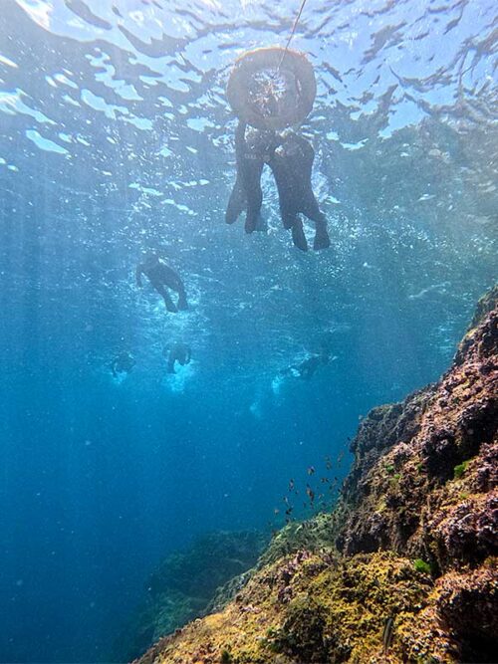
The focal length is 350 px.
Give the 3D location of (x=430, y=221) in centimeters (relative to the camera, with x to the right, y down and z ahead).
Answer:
(905, -550, 1725)

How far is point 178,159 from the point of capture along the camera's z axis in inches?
531

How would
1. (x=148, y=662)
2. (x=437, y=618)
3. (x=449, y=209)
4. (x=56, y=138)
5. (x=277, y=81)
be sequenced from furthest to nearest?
(x=449, y=209) → (x=56, y=138) → (x=277, y=81) → (x=148, y=662) → (x=437, y=618)

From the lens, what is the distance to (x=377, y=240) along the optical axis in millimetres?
18641

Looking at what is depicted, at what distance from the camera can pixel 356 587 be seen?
10.5 feet

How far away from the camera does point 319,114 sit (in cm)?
1166

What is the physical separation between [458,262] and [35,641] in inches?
1894

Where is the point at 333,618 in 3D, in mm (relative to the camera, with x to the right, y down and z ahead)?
(722, 2461, 2973)

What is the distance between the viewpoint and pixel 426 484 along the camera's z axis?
3818 mm

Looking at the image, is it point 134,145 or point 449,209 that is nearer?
point 134,145

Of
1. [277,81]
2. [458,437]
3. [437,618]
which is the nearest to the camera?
[437,618]

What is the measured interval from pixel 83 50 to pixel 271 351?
29.1 meters

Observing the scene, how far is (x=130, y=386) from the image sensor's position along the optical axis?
48.5 m

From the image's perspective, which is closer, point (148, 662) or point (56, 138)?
point (148, 662)

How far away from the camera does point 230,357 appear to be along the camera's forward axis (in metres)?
38.2

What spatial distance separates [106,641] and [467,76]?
133 feet

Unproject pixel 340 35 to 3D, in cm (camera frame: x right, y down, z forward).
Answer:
(244, -793, 926)

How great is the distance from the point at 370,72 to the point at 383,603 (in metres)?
12.7

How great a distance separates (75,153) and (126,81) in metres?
4.14

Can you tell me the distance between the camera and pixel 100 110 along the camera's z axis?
38.5ft

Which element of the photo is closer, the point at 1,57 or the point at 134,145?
the point at 1,57

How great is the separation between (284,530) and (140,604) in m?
18.6

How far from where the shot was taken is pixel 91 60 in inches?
402
